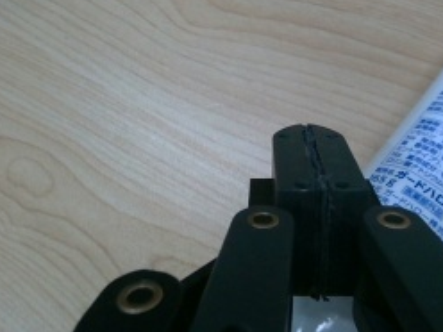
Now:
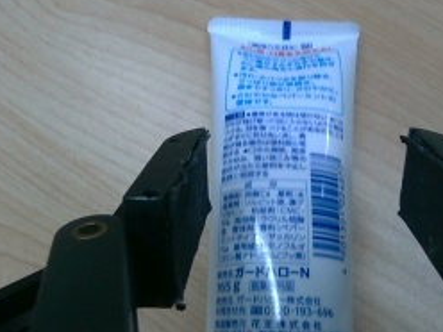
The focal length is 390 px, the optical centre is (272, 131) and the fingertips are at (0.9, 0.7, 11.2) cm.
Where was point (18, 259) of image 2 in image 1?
[185, 263]
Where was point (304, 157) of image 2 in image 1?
out of view
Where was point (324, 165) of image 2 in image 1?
out of view
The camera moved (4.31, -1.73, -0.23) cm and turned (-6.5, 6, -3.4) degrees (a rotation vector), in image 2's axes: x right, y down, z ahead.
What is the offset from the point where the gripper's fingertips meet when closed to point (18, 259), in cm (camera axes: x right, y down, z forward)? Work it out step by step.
In image 1: (185, 263)
Lens distortion: small
Without the rotation = (185, 263) rotated by (6.5, -6, 3.4) degrees = (138, 212)
Disparity in x = 138 − 18 = 120 px
Pixels from centre = 138 − 272 = -134 px
Depth = (focal length × move right − pixels from centre × move ahead) ÷ disparity = (390 × 4.31 − (-134) × (-0.23)) ÷ 120 = (1680.9 − 30.82) ÷ 120 = 1650.08 ÷ 120 = 13.8 cm
Right of the camera = (x − centre x) × depth ÷ focal length = (18 − 272) × 13.8 ÷ 390 = -9.0 cm
Down from the camera = (y − centre y) × depth ÷ focal length = (259 − 131) × 13.8 ÷ 390 = 4.5 cm
Offset = (right, down, depth) − fingertips = (-9.0, 4.5, 13.8) − (0.9, 0.7, 11.2) = (-9.9, 3.8, 2.6) cm
Between the fingers? no
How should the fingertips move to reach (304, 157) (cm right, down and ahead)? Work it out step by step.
In image 1: out of view, so can't triangulate
Estimated depth ≈ 11.8 cm
Right of the camera = (x − centre x) × depth ÷ focal length = (304 − 272) × 11.8 ÷ 390 = 1.0 cm
Down from the camera = (y − centre y) × depth ÷ focal length = (157 − 131) × 11.8 ÷ 390 = 0.8 cm
Offset = (right, down, depth) − fingertips = (1.0, 0.8, 11.8) − (0.9, 0.7, 11.2) = (0.1, 0.1, 0.6) cm
Between the fingers? yes
